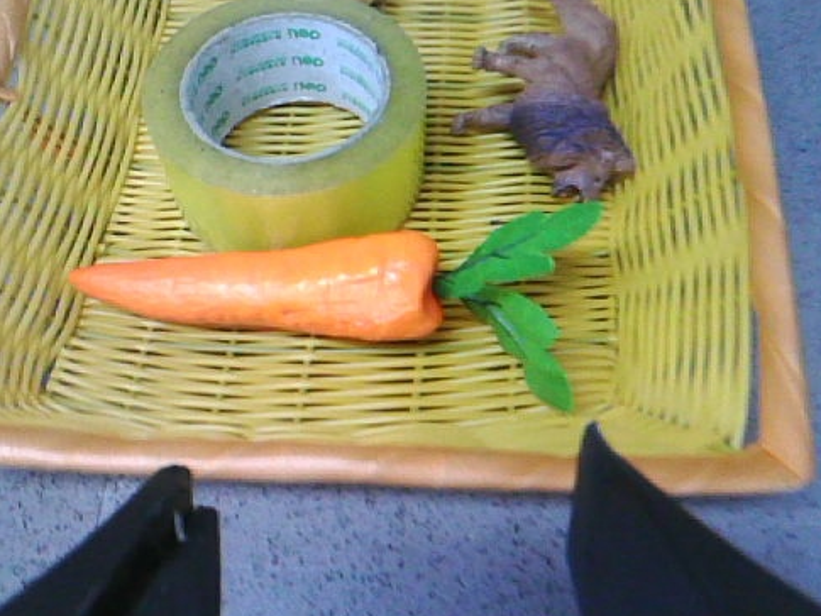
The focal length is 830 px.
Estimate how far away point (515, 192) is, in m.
0.358
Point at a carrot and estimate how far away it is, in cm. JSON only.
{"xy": [364, 286], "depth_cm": 29.0}
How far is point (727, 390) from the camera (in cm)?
26.8
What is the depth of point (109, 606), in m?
0.080
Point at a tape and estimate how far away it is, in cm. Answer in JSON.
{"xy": [266, 49], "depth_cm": 35.4}
